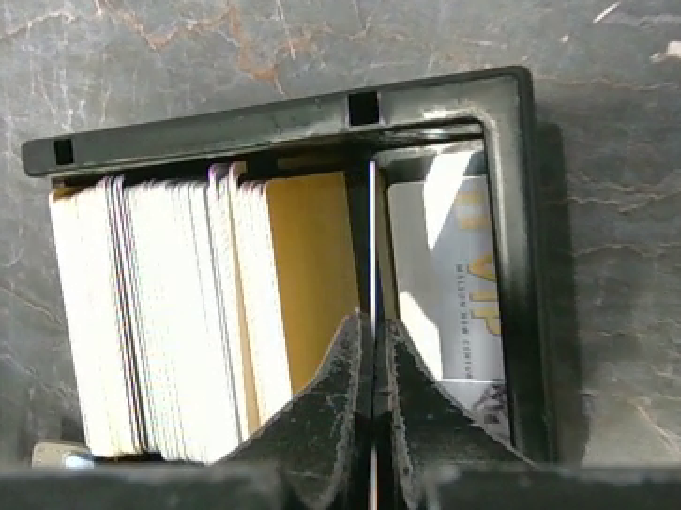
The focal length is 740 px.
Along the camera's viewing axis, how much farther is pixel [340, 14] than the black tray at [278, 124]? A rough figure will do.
7 cm.

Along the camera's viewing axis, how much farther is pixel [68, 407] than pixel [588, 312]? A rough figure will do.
11 cm.

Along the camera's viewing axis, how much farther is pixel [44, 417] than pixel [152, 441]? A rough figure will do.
11 cm.

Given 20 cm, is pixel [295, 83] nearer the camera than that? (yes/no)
No.

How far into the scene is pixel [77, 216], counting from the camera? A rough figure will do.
23 cm.

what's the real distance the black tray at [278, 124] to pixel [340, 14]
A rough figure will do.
9 cm.

